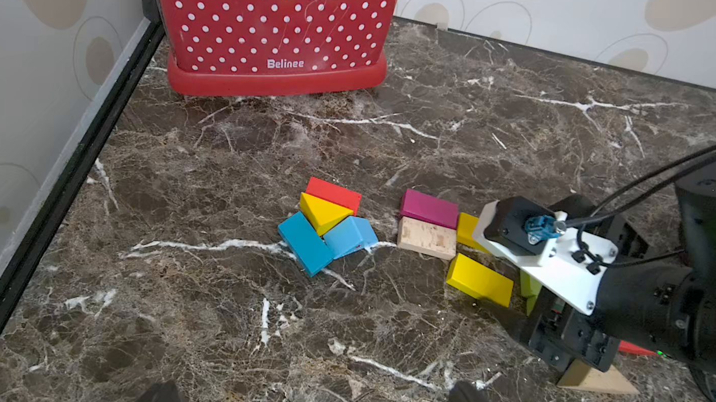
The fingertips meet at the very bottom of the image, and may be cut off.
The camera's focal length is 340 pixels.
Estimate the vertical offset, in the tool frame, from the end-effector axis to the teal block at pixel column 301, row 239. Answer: 96 millimetres down
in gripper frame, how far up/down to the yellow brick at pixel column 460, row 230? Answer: 100 millimetres down
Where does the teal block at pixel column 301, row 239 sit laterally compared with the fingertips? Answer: 8 millimetres to the left
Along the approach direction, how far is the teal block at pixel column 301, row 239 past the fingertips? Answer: 236 millimetres
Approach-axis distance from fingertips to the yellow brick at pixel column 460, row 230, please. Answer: 259 millimetres
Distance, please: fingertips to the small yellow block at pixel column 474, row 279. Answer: 303 millimetres
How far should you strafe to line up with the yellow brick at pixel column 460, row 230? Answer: 166 millimetres to the right
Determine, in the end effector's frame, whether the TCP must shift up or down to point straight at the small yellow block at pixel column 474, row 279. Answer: down
